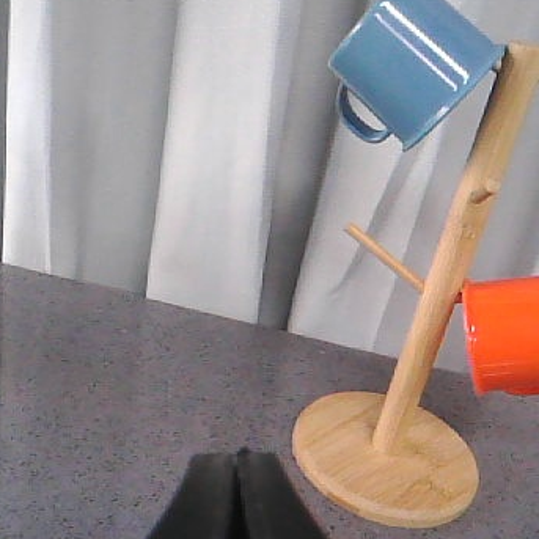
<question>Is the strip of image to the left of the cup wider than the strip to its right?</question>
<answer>yes</answer>
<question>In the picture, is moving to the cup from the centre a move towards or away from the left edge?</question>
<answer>away from</answer>
